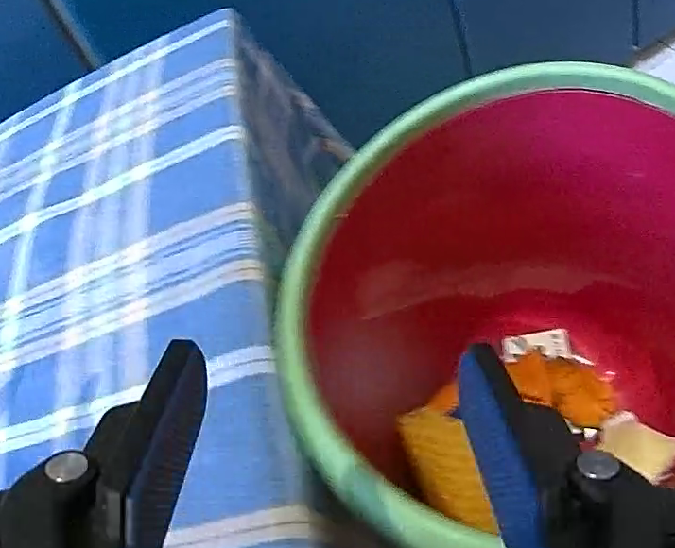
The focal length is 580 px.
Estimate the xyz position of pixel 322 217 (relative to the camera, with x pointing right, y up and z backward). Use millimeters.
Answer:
(-7, 27, -276)

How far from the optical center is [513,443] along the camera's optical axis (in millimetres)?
88

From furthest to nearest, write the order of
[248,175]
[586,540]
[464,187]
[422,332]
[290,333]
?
[422,332], [464,187], [248,175], [290,333], [586,540]

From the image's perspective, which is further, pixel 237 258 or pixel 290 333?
pixel 237 258

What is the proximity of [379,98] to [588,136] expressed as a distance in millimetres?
546

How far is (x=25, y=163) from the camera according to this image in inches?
15.37

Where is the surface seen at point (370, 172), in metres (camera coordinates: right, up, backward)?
(0.017, 0.051, -0.290)

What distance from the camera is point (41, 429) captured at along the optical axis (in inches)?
9.32

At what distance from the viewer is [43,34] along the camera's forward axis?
55.7cm

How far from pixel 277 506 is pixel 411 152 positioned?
19.2 cm

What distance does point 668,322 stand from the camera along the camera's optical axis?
1.143 ft

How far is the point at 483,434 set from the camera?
0.102m

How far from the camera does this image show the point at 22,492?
7.1 centimetres

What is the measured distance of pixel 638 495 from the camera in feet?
0.234

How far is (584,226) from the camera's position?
13.76 inches

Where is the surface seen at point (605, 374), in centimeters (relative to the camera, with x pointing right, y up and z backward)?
(21.1, -8.4, -42.3)

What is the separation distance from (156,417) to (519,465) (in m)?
0.060

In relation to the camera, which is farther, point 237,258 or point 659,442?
point 659,442

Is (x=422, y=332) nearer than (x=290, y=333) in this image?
No

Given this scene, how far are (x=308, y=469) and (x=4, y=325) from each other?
0.200 meters

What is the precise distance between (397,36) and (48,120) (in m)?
0.497

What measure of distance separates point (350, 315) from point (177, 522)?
143 millimetres

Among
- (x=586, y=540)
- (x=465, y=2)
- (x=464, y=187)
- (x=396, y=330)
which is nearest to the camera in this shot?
(x=586, y=540)
